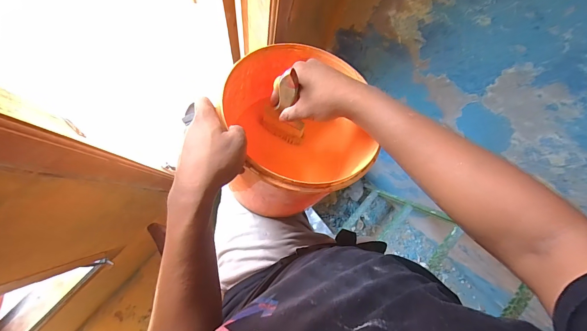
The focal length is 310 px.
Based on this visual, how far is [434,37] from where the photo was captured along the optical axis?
0.743 metres

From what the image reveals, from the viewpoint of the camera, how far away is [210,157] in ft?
1.013

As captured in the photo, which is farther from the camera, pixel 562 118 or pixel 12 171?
pixel 562 118

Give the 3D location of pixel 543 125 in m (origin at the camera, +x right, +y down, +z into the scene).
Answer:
(0.568, -0.090, 0.707)

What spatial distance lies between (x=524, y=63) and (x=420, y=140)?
18.86 inches

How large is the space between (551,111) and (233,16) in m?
0.724

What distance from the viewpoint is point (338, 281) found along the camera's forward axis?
0.278m

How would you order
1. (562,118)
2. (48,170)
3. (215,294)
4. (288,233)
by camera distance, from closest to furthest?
1. (215,294)
2. (48,170)
3. (288,233)
4. (562,118)

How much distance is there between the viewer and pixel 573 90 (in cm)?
59.5

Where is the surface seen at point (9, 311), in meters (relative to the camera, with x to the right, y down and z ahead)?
(-0.943, 0.484, 1.034)

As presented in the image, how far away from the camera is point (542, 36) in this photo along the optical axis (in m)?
0.566

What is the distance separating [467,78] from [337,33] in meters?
0.427

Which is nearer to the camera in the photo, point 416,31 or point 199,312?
point 199,312

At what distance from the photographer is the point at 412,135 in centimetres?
33.9

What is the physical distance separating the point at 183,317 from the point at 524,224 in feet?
1.095

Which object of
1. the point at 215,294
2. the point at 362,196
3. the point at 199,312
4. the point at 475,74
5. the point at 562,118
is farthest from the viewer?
the point at 362,196

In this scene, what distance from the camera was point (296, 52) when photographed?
0.459 m

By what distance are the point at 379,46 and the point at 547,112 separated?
447 millimetres

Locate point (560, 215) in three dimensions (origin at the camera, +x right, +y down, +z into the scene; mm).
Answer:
(232, 44, 270)

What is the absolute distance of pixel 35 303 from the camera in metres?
1.026

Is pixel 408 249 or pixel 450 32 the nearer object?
pixel 450 32

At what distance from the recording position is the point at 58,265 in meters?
0.740

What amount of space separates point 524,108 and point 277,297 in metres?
0.745
